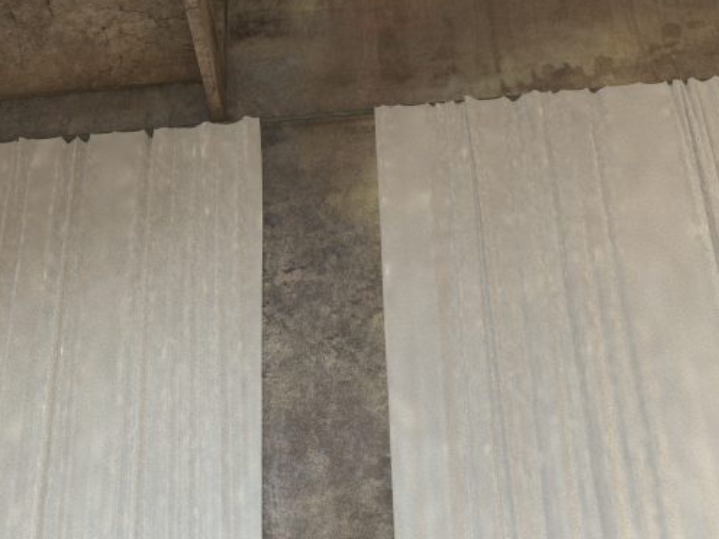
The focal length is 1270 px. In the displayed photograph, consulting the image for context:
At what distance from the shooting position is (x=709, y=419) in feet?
29.5

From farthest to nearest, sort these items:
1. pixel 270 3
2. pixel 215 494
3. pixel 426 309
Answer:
pixel 270 3 > pixel 426 309 > pixel 215 494

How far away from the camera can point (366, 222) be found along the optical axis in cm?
1049

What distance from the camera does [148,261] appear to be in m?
10.2

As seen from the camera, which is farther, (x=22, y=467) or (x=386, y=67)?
(x=386, y=67)

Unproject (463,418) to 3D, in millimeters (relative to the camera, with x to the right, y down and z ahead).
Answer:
(751, 1080, 9204)

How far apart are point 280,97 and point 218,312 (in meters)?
2.46

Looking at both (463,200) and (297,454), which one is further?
(463,200)

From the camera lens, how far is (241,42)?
11.9 metres

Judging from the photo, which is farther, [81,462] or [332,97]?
[332,97]

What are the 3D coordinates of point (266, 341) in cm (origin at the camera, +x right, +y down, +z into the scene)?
(-73, 56, 986)

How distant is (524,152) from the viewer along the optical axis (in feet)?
34.7

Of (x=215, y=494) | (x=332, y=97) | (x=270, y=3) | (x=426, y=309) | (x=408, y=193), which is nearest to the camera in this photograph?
(x=215, y=494)

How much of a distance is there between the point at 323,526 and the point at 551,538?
1.58 m

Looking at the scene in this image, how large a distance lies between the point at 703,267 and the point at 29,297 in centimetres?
524

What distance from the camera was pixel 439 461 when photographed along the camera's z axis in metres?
8.91

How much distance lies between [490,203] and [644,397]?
2.12 metres

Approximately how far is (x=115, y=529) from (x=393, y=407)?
2170mm

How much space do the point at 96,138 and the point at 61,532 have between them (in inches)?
147

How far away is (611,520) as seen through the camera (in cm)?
851

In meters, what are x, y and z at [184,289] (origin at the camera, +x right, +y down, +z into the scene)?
(-1.37, 0.16, 10.00)

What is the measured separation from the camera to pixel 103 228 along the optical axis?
1047 centimetres

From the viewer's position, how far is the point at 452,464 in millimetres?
8894
